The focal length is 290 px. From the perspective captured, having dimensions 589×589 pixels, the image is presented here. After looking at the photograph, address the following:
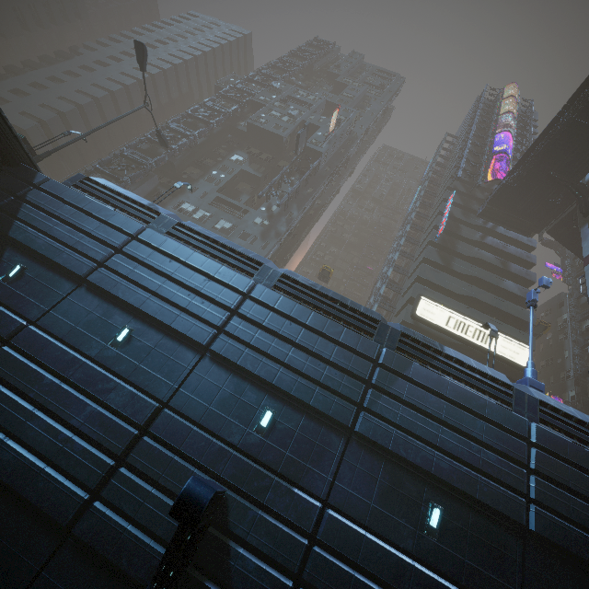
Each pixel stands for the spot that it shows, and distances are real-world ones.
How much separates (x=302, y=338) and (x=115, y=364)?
22.4ft

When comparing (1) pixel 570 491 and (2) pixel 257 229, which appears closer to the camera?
(1) pixel 570 491

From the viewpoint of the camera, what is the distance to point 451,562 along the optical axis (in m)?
8.62

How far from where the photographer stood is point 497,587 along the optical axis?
333 inches

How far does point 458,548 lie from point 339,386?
5.70 meters

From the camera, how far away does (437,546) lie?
28.9 ft

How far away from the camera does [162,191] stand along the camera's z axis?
35.9 meters

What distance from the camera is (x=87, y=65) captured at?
165 feet

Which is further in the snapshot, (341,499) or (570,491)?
(570,491)

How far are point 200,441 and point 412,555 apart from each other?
23.8 feet

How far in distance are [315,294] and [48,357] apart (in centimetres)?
1027

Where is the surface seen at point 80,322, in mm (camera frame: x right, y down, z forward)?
(-8089, 1061, 11133)

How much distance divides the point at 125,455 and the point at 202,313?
205 inches

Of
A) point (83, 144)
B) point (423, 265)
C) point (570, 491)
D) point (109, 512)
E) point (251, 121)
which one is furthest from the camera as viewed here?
point (83, 144)

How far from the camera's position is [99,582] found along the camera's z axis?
7.49 metres

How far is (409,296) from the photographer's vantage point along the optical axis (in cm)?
2870

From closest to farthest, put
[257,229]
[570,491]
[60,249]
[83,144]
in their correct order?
[570,491]
[60,249]
[257,229]
[83,144]

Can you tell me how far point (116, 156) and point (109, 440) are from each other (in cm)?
3628

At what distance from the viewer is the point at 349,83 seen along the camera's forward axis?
57.3 meters

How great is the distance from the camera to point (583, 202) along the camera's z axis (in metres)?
27.2

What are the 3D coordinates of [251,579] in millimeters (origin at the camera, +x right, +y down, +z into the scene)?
(-1123, 7477, 7730)

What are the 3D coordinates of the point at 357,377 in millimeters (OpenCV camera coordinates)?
(2402, 3173, 11219)

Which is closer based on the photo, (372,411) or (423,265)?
(372,411)
